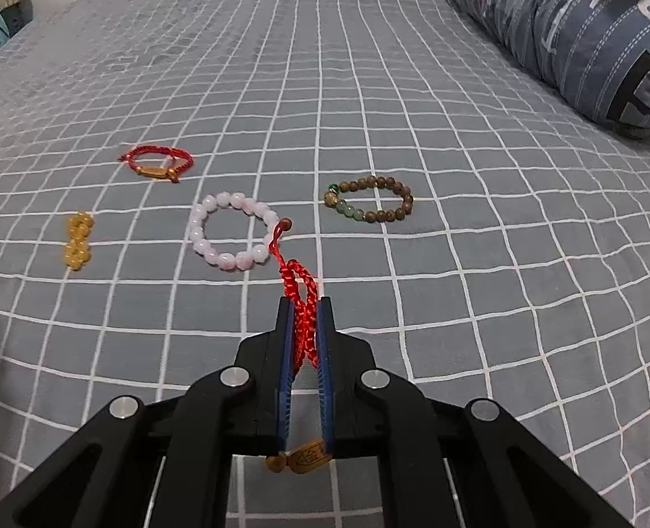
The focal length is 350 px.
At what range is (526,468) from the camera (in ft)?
0.169

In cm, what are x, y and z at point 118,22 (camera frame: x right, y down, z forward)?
(-54.7, -62.3, 65.0)

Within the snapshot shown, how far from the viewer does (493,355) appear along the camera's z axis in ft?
0.666

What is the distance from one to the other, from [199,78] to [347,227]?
357 millimetres

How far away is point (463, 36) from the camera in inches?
23.37

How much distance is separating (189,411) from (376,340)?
15.9cm

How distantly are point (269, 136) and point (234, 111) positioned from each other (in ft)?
0.251

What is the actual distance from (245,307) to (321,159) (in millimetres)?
160

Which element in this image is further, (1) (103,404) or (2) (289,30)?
(2) (289,30)

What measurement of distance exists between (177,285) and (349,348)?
17.3cm

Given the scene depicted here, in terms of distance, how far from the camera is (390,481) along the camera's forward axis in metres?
0.052

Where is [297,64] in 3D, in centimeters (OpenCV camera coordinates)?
(-3.9, -30.0, 47.2)

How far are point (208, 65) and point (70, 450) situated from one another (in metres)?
0.563

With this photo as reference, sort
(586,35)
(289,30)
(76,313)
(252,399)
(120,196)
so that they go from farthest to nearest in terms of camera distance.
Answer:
1. (289,30)
2. (586,35)
3. (120,196)
4. (76,313)
5. (252,399)

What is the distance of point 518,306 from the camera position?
0.728 feet

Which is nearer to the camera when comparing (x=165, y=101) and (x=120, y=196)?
(x=120, y=196)

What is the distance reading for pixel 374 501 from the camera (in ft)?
0.505

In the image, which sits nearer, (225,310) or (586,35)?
(225,310)

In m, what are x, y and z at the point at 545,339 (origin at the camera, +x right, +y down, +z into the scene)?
(0.151, 0.056, 0.206)

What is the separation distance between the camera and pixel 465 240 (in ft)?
0.837

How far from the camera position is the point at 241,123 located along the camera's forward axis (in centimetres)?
35.2

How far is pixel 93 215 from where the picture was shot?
0.854ft

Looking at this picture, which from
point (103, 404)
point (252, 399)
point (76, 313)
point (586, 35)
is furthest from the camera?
point (586, 35)
